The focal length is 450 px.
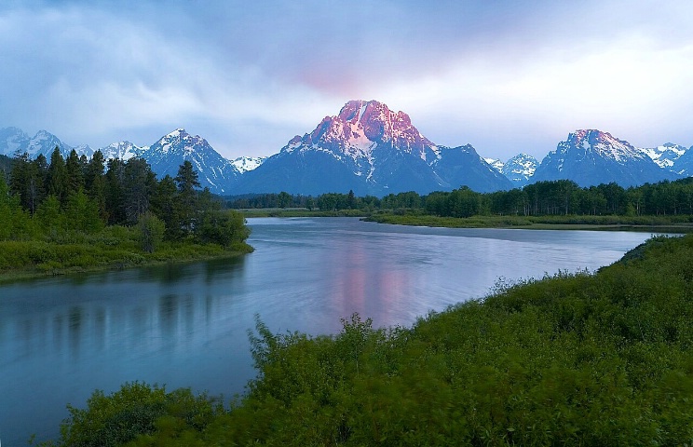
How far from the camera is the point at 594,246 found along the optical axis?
70.7 meters

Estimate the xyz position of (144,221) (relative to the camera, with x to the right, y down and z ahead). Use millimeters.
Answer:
(-25050, -289, 56219)

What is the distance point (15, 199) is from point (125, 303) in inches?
1430

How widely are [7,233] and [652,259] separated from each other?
6018cm

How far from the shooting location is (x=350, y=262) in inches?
2197

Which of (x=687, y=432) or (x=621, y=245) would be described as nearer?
(x=687, y=432)

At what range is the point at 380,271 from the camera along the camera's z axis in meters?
48.0

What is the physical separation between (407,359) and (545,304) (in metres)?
9.42

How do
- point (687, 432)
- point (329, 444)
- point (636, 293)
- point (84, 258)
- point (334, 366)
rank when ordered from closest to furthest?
point (687, 432) → point (329, 444) → point (334, 366) → point (636, 293) → point (84, 258)

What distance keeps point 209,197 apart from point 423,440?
67.7 m

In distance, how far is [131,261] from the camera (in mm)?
51844

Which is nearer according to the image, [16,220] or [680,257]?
[680,257]

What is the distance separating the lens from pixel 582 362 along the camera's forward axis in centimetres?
1114

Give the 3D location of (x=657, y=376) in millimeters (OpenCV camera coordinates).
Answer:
(6440, 3177, 9383)

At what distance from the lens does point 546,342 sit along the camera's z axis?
12953 mm

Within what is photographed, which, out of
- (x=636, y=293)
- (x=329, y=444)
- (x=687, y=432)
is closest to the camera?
(x=687, y=432)

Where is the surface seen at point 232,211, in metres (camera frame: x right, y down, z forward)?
(-17.19, -1.75, 68.19)

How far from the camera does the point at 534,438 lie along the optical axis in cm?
657

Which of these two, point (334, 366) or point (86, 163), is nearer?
point (334, 366)

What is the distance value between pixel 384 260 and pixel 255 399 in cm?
4614

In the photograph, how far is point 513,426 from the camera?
6.84 metres

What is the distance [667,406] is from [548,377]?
178 cm

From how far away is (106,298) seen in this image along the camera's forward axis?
34.6 metres
